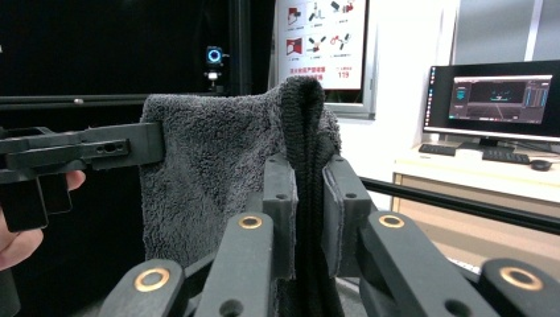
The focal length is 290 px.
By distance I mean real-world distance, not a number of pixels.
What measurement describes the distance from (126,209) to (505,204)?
161.1cm

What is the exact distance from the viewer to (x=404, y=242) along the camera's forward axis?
6.2 centimetres

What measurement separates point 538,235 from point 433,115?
726 mm

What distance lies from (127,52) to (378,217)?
4.300 ft

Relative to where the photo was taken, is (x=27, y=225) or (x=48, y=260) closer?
(x=27, y=225)

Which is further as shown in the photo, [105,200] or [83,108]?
[105,200]

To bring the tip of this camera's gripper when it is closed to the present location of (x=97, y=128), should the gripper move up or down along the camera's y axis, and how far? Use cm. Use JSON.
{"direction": "up", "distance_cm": 2.3}

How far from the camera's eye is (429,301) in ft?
0.152

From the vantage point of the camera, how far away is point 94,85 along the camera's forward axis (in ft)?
3.500

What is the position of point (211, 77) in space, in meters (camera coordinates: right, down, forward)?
(-0.338, -0.405, 1.434)

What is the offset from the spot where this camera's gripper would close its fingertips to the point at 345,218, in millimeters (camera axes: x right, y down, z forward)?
(9, 10, -35)

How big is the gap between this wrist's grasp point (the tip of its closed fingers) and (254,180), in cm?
2.5

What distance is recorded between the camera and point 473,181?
1.110m

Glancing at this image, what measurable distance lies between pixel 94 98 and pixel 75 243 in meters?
0.659

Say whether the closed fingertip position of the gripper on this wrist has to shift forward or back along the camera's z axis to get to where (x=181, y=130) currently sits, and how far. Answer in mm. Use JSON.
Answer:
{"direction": "forward", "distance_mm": 56}

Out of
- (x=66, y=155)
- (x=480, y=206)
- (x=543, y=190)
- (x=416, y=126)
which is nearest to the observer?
(x=66, y=155)

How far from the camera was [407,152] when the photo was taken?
1410 mm

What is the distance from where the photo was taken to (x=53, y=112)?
0.980 metres

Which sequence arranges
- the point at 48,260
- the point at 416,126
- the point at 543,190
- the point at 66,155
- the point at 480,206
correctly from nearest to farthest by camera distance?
the point at 66,155 < the point at 480,206 < the point at 543,190 < the point at 48,260 < the point at 416,126

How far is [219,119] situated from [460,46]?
1890 mm

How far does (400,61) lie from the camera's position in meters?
1.353

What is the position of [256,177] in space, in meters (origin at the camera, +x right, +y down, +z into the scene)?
(-0.010, 0.009, 0.126)

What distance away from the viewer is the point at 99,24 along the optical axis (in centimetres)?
104.7

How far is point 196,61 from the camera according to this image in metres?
1.378

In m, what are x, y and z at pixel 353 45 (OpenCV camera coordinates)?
(0.341, -0.520, 1.321)

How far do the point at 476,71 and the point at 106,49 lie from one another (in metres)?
1.644

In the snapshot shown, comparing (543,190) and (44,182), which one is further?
(543,190)
